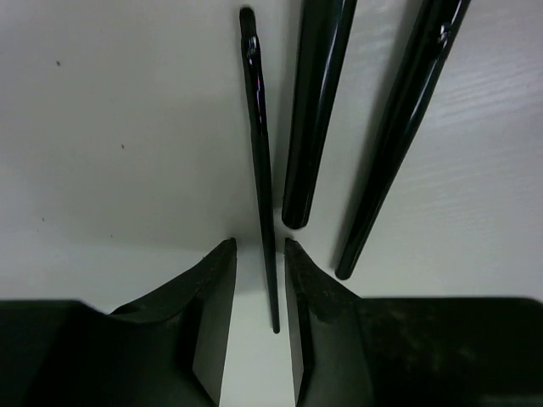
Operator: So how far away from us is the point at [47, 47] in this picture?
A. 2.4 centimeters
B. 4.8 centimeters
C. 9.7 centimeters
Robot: C.
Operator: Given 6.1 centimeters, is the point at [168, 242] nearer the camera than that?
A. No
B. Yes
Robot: A.
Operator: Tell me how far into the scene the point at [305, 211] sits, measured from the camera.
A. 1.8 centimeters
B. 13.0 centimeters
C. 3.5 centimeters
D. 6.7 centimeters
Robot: B.
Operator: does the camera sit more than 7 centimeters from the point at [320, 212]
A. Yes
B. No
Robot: A.
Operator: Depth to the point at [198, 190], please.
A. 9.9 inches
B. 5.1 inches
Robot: B.
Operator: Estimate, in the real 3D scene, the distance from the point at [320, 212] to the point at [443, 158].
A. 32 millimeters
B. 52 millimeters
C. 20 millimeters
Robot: B.
